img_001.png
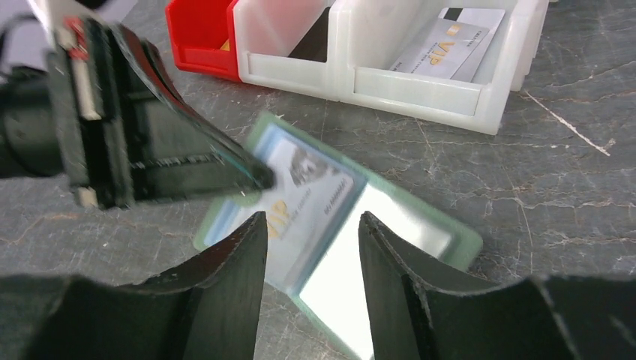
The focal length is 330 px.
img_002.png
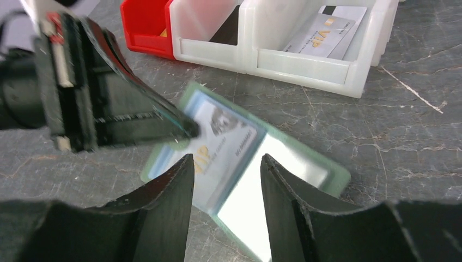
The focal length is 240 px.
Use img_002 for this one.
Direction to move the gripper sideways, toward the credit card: right.
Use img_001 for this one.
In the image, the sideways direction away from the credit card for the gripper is left.
